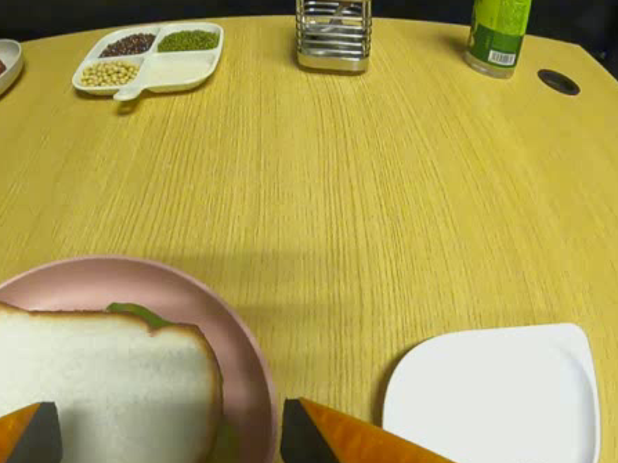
Depth-wise, the surface at 183,79 exceeds the surface at 437,216 by 3.3 in.
The z-distance from the camera to the surface at 94,35 is 20.1 in.
The depth of the surface at 538,76 is 18.5 in.
